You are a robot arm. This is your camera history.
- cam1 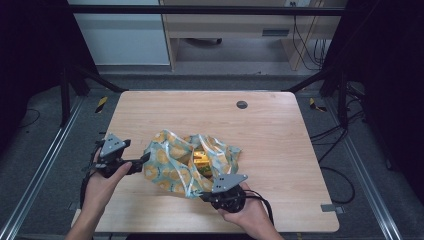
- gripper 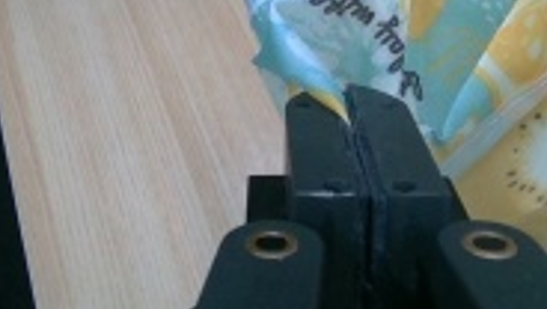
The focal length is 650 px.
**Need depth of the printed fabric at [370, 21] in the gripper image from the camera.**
Close to 0.10 m.

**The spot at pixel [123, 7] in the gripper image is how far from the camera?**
It's 0.24 m away.

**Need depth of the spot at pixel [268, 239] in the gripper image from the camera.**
About 0.07 m from the camera.

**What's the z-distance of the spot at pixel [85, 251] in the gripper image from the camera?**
Roughly 0.19 m.

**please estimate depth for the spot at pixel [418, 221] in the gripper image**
Around 0.08 m.

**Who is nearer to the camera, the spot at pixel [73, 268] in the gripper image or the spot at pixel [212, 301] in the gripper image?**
The spot at pixel [212, 301] in the gripper image, it seems.

